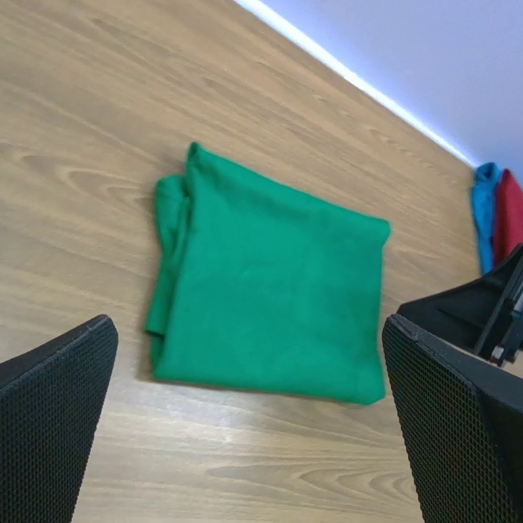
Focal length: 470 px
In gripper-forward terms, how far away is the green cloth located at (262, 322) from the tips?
0.163 metres
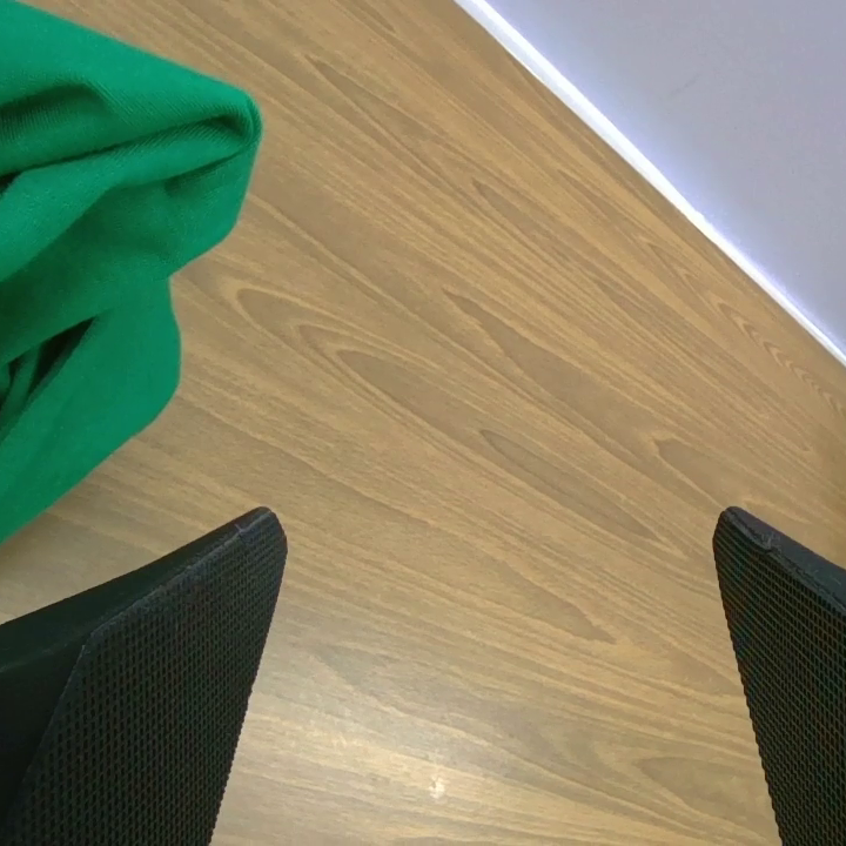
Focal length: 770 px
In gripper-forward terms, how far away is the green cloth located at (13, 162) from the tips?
0.066 metres
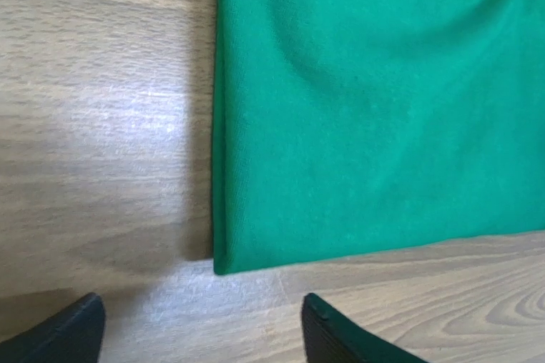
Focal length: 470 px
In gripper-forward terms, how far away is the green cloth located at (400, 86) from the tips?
0.089 metres
